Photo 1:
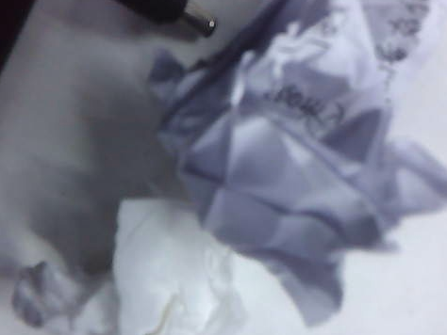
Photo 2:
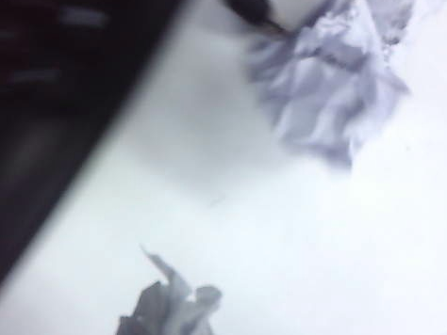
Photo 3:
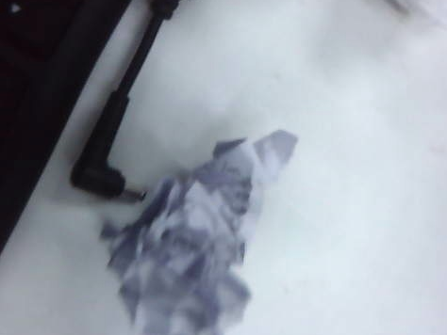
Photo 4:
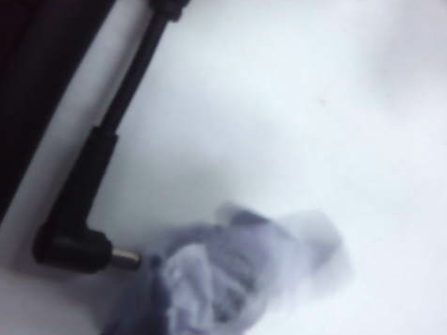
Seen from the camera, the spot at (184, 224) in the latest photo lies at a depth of 0.11 m.
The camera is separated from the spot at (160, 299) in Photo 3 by 0.12 m.
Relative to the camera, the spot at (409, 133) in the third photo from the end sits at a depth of 0.18 m.
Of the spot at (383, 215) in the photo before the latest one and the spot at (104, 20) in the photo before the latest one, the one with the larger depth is the spot at (383, 215) in the photo before the latest one.
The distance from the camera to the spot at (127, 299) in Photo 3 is 0.13 m.
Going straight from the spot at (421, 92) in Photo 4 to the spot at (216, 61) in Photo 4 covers 0.06 m.
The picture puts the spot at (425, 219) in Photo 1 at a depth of 0.13 m.
